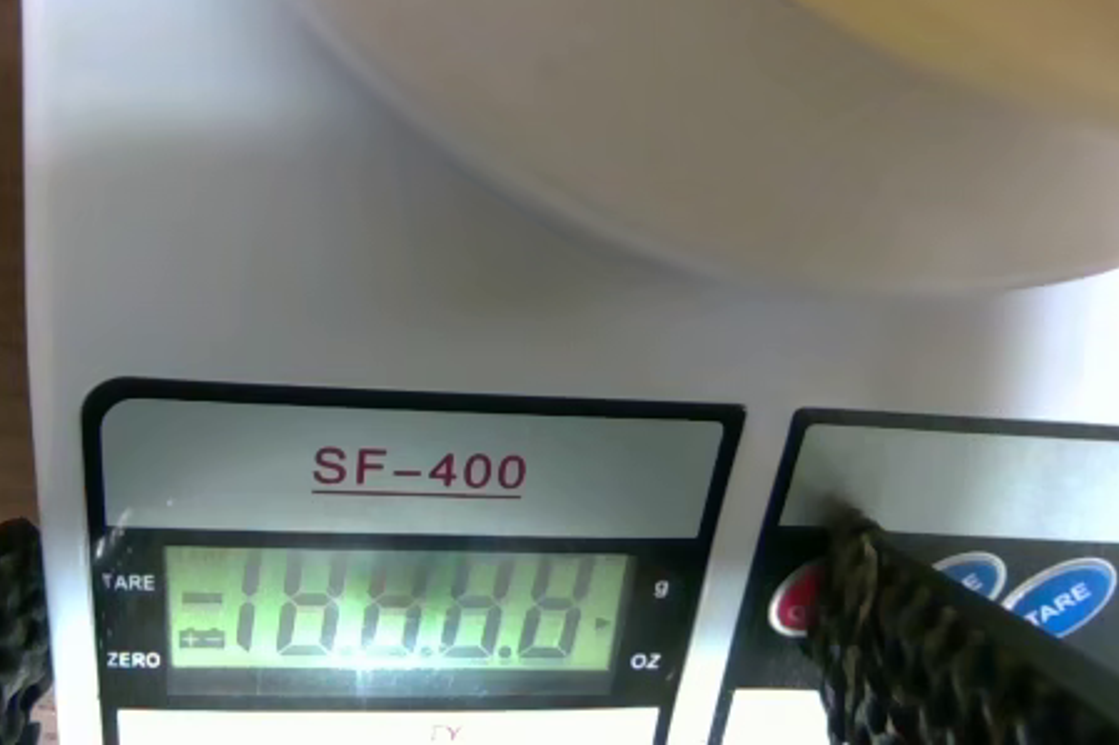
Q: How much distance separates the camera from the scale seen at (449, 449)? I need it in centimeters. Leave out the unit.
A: 8.4
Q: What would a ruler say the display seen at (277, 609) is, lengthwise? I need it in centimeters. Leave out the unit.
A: 5.1
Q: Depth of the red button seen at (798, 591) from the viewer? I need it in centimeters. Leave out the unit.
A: 9.5
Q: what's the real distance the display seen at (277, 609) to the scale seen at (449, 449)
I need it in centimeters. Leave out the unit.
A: 2.7
